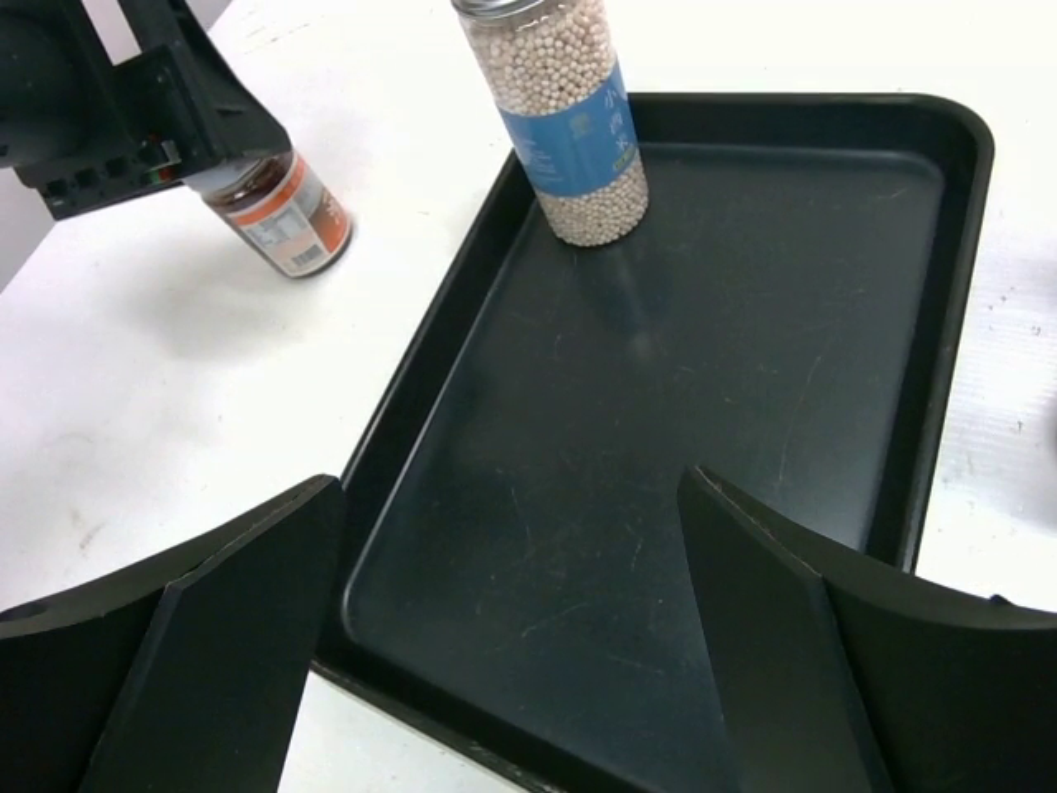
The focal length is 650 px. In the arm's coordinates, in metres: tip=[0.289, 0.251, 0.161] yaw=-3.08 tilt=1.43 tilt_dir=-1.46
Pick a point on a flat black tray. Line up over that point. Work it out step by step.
Flat black tray: pixel (727, 413)
Spot straight below the gripper: (636, 620)
Offset right in the image ≈ 0.050 m
Offset up in the image ≈ 0.085 m
Image right, in the arm's axes = (cos(yaw), sin(yaw)) = (cos(-3.08), sin(-3.08)) = (-0.998, -0.062)
Image up, in the arm's axes = (-sin(yaw), cos(yaw)) = (0.062, -0.998)
Move = offset right · image right + offset up · image up = 0.050 · (-0.998, -0.062) + 0.085 · (0.062, -0.998) = (-0.045, -0.088) m
Goal = tip + move = (0.289, 0.251) + (-0.045, -0.088) = (0.244, 0.163) m
Distance to move = √((-0.045)² + (-0.088)²) = 0.099 m
Already lined up (within 0.02 m)? 0.099 ≥ 0.02, so no
